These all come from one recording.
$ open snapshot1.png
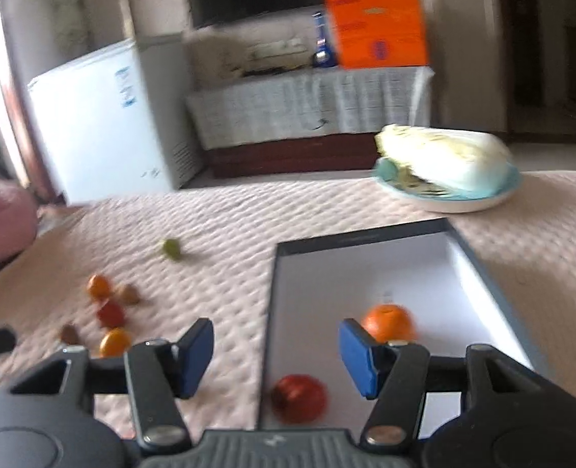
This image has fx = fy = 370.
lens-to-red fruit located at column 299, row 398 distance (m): 0.211
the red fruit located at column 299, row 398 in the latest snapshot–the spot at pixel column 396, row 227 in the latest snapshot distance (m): 0.198
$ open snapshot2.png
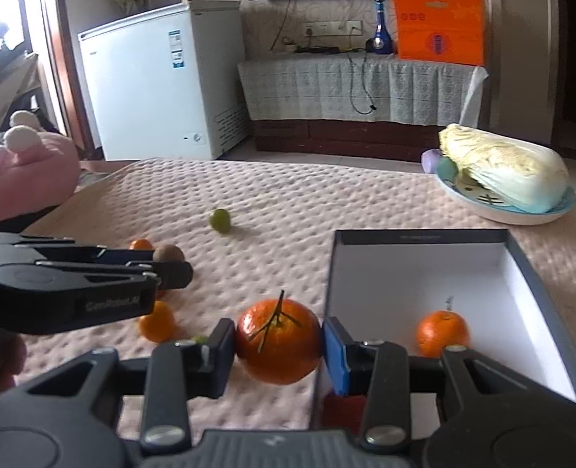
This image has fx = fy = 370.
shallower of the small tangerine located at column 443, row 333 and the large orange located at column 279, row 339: large orange
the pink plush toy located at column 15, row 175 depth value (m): 0.457
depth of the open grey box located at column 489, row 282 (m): 0.316
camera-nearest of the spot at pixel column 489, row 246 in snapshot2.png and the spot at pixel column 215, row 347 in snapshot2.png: spot at pixel column 215, row 347 in snapshot2.png
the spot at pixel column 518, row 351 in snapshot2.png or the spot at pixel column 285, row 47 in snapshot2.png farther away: spot at pixel column 285, row 47 in snapshot2.png
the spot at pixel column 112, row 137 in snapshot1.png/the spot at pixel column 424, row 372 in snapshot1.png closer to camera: spot at pixel column 424, row 372 in snapshot1.png
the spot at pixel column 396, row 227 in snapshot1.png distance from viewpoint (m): 0.350
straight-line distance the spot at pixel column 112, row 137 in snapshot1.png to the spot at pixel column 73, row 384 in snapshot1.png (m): 2.042
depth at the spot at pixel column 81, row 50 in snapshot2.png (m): 1.793
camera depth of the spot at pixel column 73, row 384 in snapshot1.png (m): 0.066
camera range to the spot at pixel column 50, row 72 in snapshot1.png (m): 1.667
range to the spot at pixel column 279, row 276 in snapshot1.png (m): 0.345
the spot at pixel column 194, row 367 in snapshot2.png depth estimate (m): 0.091
